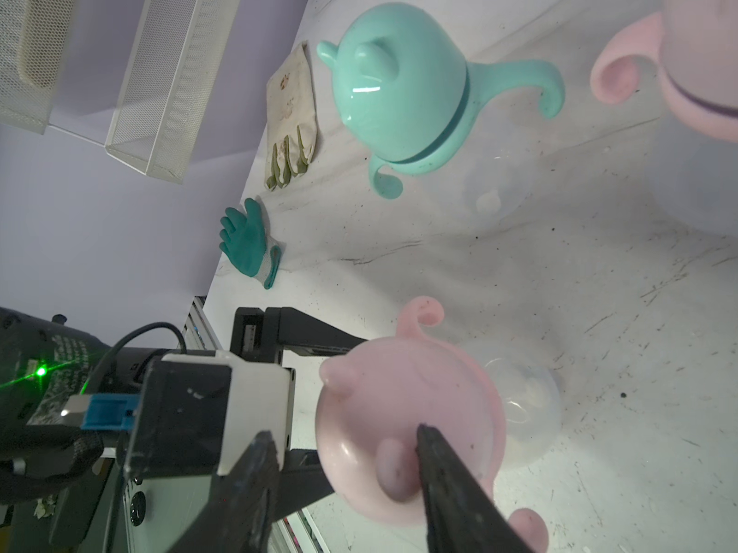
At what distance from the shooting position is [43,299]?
0.507 meters

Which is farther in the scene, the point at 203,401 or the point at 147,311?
the point at 147,311

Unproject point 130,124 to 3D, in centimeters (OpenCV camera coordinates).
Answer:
(-40.0, -23.8, 48.2)

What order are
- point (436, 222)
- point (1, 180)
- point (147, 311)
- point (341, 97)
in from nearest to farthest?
point (341, 97) < point (436, 222) < point (1, 180) < point (147, 311)

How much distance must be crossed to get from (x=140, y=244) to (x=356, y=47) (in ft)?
2.037

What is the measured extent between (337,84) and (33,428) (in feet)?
0.658

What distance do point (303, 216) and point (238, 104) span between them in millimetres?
312

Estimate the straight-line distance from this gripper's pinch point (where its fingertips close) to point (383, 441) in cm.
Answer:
1.6

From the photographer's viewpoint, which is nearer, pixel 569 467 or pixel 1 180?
pixel 569 467

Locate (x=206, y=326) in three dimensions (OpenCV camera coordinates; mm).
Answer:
(-346, 99, 633)

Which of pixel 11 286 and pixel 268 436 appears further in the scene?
pixel 11 286

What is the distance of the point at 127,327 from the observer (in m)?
0.618

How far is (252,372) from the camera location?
10.1 cm

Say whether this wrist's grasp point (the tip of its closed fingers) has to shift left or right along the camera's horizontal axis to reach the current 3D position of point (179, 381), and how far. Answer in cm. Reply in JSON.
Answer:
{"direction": "left", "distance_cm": 5.2}

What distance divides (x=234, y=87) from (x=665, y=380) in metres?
0.710

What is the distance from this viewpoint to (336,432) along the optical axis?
4.44 inches

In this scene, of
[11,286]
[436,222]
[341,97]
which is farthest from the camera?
[11,286]

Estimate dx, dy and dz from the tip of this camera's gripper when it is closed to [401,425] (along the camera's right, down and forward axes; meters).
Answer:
(0.018, -0.001, 0.014)

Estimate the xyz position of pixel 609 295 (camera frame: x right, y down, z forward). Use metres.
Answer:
(0.162, 0.012, 0.226)

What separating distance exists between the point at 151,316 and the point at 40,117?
0.402 metres

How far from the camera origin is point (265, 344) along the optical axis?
0.577 ft

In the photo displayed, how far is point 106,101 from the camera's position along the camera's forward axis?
45.9 cm

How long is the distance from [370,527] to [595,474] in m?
0.207

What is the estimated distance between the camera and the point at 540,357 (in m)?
0.245

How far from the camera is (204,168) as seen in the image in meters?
0.598

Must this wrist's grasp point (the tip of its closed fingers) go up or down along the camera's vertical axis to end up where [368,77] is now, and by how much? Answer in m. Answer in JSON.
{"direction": "up", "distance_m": 0.138}

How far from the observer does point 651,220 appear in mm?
218
